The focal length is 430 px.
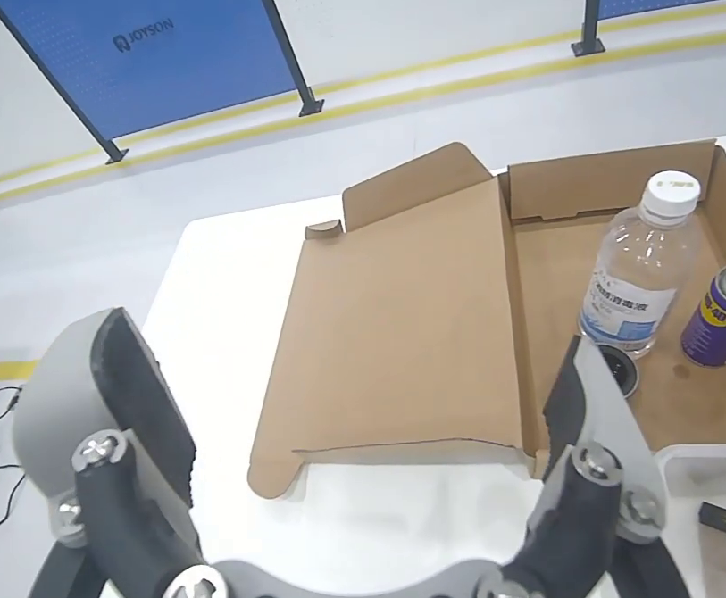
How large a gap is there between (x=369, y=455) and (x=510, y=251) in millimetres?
253

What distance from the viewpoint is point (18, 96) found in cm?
266.4

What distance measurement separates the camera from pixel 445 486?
0.372 metres

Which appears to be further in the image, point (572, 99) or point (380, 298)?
point (572, 99)

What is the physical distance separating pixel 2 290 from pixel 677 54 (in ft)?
11.870

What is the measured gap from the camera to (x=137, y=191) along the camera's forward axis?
2512 mm

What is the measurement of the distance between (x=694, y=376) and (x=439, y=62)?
2.386 m

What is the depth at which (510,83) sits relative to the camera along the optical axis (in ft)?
6.914

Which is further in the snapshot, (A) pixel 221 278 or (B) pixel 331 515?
(A) pixel 221 278

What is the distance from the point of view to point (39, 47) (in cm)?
238.6

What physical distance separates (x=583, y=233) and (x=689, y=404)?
20.9 cm

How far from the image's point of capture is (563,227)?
49.4cm

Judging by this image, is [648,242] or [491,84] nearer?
[648,242]

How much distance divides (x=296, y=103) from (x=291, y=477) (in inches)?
100.66

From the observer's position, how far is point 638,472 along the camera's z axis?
8.7cm

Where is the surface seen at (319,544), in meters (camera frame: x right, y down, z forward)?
(-0.039, 0.220, 0.370)

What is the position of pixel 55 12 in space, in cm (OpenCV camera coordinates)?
(-167.3, -157.0, 222.7)

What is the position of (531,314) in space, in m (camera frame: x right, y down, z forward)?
(0.174, 0.016, 0.443)

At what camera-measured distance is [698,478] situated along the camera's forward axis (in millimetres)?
292

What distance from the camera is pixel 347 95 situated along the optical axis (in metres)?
2.437

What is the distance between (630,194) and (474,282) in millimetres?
212

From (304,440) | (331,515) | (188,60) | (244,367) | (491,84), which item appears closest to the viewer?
(331,515)

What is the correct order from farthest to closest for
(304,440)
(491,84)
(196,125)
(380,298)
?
(196,125) > (491,84) > (380,298) > (304,440)
